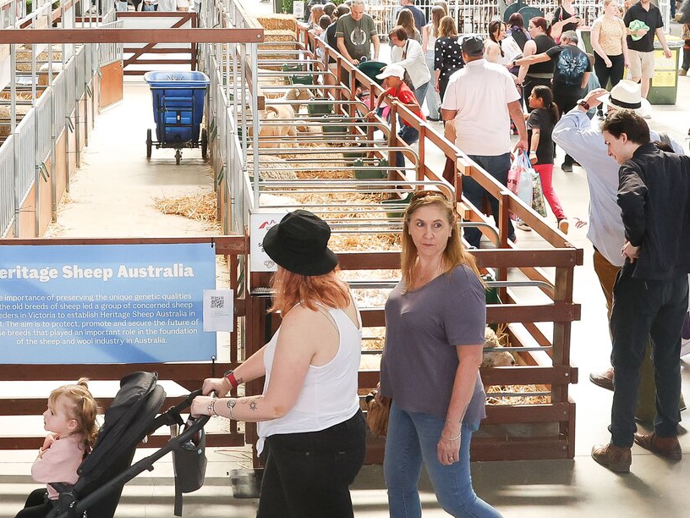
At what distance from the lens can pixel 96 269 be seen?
5609mm

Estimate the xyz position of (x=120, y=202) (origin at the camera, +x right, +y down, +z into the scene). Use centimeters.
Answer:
(-227, -56, 1272)

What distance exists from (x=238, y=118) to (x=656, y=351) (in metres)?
4.06

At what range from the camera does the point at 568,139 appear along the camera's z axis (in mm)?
6801

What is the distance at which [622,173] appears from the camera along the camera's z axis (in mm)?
5900

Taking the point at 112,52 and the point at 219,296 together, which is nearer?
the point at 219,296

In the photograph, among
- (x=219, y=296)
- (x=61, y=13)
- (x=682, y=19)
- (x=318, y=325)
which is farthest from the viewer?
(x=682, y=19)

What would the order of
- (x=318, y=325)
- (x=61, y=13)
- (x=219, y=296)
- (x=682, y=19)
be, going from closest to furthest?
(x=318, y=325) < (x=219, y=296) < (x=61, y=13) < (x=682, y=19)

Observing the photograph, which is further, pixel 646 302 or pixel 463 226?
pixel 463 226

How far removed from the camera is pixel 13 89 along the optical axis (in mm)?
8305

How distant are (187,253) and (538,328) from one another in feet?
8.13

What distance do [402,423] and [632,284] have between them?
1874mm

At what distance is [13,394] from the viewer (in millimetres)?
6752

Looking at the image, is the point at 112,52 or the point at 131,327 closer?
the point at 131,327

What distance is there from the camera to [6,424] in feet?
21.0

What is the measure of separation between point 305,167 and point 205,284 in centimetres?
537

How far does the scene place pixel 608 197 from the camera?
6.41 meters

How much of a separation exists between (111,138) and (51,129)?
4.92 metres

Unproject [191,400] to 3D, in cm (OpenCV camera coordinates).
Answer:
(-51, 47, 426)

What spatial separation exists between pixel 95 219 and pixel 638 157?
6.94 meters

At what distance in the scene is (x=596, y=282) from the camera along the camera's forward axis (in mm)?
9457

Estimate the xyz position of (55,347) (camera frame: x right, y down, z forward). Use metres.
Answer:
(-1.31, 0.40, 5.67)

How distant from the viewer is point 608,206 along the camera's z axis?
6.37 metres
